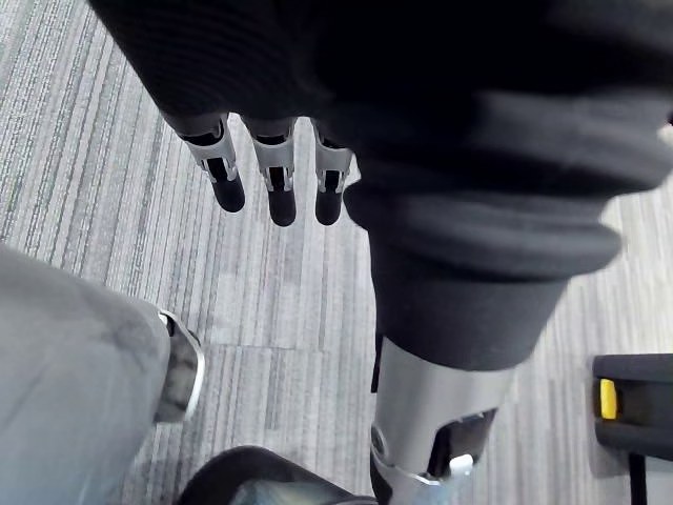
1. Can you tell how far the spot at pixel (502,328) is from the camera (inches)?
About 3 in.
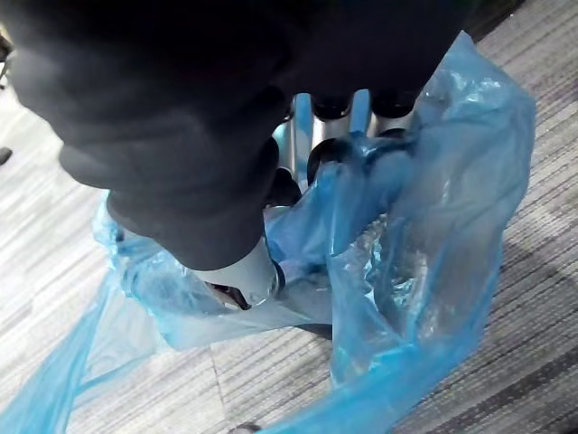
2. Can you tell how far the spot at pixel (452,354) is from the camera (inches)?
About 5 in.
